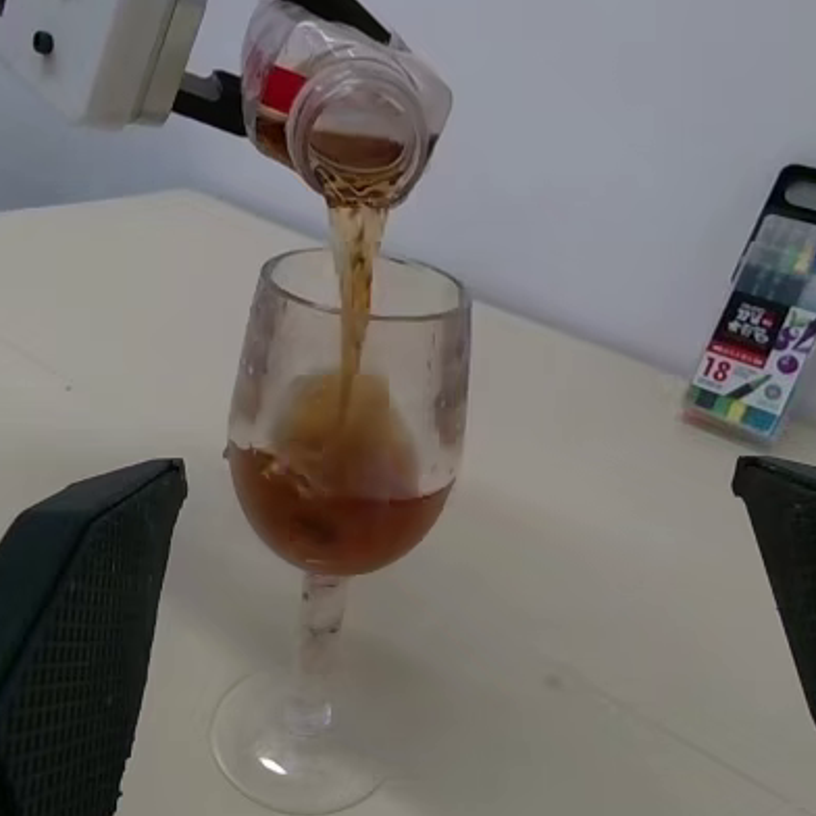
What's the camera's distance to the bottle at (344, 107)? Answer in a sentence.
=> From where the picture was taken, the bottle at (344, 107) is about 21.5cm away.
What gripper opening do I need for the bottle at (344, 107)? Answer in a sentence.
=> Measured across, the bottle at (344, 107) comes to 4.1cm.
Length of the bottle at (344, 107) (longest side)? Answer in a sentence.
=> Along its longest axis, the bottle at (344, 107) measures 5.8cm.
